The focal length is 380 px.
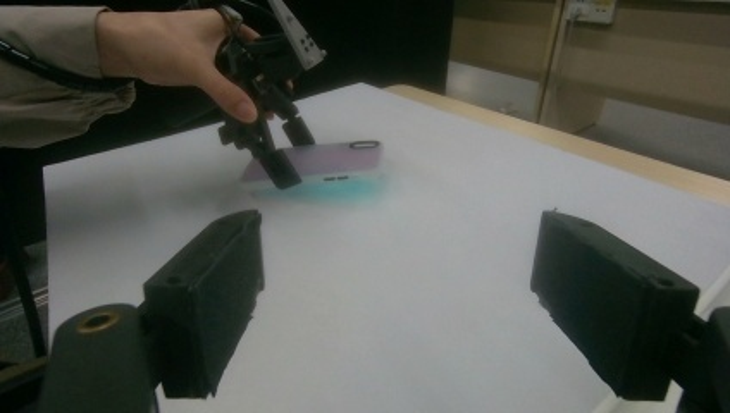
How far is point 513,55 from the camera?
1709 mm

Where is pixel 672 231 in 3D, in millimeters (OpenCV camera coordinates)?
(254, 20, 307)

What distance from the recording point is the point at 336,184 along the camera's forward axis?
0.399m

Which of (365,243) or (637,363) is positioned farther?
(365,243)

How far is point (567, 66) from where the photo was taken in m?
1.555

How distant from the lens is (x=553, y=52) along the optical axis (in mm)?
1566

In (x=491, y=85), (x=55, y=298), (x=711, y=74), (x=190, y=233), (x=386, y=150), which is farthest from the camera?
(x=491, y=85)

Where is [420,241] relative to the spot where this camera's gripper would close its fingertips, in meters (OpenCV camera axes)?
(0.038, 0.023, 0.204)

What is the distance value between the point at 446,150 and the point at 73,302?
388 millimetres

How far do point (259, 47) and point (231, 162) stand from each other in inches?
6.96

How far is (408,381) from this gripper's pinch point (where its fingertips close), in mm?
139

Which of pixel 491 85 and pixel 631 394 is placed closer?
pixel 631 394

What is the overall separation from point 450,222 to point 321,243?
0.116 metres

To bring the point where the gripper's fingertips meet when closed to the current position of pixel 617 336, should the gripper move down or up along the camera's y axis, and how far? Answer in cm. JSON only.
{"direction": "down", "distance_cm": 1.9}

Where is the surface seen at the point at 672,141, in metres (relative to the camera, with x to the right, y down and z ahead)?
(1.516, -0.320, 1.832)

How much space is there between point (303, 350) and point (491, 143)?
34.3 centimetres

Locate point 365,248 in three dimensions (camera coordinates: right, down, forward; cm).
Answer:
(0.0, 3.5, 31.3)

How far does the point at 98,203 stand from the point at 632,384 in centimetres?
46.5

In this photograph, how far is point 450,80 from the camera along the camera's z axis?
109.69 inches

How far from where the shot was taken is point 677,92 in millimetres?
1311

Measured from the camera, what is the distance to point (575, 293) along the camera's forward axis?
0.085 m

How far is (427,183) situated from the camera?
1.287ft

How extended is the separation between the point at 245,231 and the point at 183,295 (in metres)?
0.024

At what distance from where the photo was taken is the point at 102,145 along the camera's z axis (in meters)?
0.809

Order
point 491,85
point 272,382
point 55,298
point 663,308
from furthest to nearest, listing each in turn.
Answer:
point 491,85 → point 55,298 → point 272,382 → point 663,308

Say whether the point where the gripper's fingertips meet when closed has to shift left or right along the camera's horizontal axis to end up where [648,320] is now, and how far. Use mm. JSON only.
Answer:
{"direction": "right", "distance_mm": 42}
